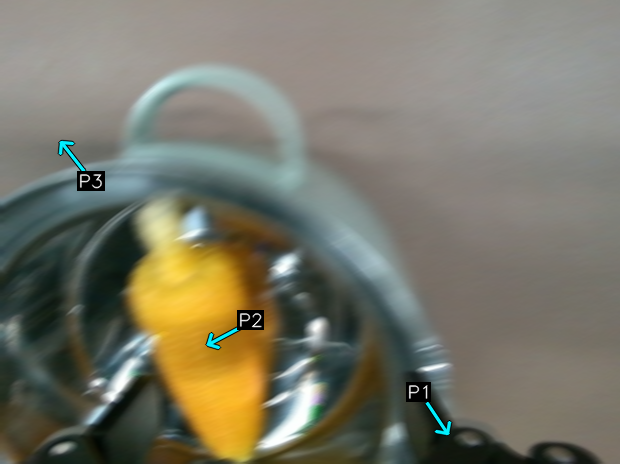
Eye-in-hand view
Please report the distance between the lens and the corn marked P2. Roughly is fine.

around 192 mm

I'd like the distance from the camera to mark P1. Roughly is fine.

around 110 mm

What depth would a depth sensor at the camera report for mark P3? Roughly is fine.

around 280 mm

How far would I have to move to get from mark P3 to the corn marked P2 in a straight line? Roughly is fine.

around 190 mm

